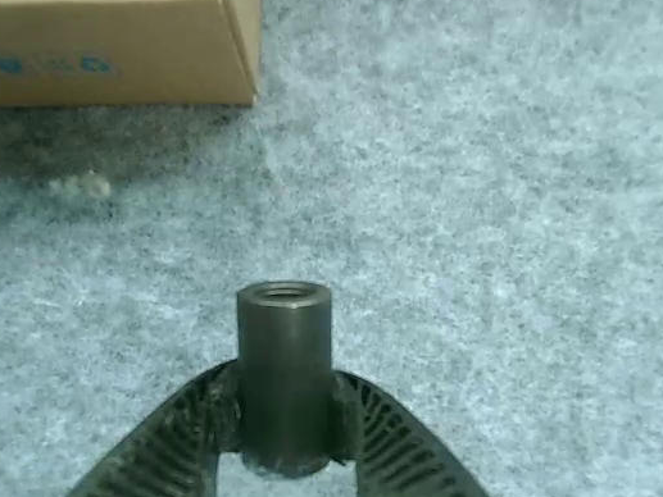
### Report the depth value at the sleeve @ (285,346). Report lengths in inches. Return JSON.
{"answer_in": 4.4}

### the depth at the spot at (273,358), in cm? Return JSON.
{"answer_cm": 11.1}

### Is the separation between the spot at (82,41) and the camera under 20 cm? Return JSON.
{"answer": true}

